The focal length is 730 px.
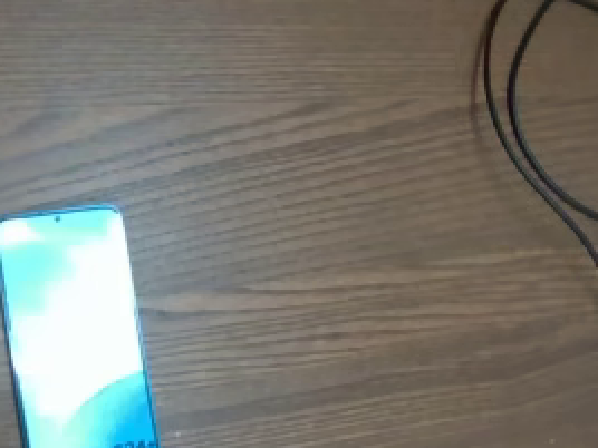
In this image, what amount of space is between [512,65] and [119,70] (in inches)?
12.35

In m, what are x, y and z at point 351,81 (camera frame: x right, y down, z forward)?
(0.035, -0.101, 0.529)

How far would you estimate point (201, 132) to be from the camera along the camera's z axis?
0.470 meters

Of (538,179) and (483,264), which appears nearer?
(483,264)

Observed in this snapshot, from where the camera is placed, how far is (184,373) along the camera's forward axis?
0.438 m

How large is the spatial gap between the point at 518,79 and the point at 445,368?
23.8 centimetres

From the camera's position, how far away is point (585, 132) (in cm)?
62.0

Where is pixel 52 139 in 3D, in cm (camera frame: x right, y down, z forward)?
(-15.0, -5.2, 42.7)

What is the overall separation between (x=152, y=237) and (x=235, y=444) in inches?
5.47

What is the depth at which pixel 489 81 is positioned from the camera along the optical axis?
1.917 feet

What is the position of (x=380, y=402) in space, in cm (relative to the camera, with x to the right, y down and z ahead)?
(5.3, 12.0, 49.5)

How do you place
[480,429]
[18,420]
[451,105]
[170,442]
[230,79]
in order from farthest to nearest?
[451,105]
[480,429]
[230,79]
[170,442]
[18,420]

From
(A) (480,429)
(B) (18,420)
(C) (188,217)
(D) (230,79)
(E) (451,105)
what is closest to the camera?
(B) (18,420)

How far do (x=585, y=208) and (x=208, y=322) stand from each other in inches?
12.95

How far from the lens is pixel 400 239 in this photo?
0.524 metres

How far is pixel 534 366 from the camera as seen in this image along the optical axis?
557 millimetres

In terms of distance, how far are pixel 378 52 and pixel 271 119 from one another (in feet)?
0.345

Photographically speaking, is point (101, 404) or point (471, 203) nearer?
point (101, 404)

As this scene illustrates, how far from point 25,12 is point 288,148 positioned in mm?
189

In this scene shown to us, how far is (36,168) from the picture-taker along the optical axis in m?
0.419

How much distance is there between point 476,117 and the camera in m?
0.573

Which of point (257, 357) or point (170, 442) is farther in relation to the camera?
point (257, 357)

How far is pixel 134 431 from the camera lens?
1.343 feet
